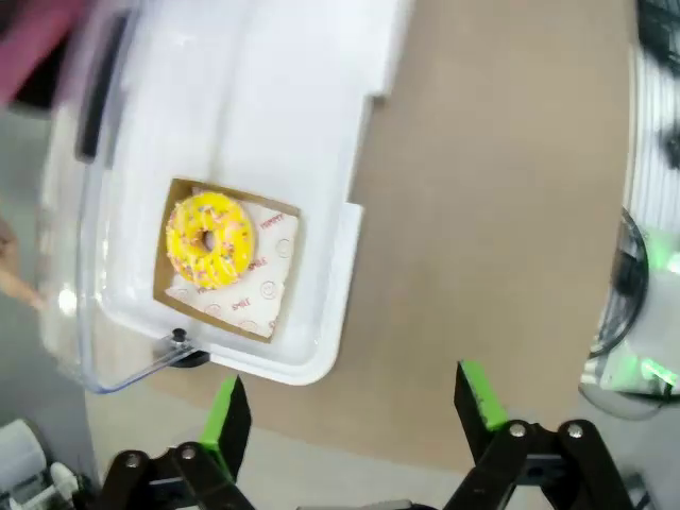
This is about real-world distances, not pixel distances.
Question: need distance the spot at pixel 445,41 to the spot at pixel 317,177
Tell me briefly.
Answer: About 18.5 cm, straight-line.

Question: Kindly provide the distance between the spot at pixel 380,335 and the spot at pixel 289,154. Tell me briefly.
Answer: Roughly 19.4 cm in a straight line.

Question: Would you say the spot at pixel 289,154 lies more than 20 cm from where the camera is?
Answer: yes

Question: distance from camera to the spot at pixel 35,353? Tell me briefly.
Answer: Close to 170.5 cm.

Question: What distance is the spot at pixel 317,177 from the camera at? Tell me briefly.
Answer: 35.3 cm from the camera.

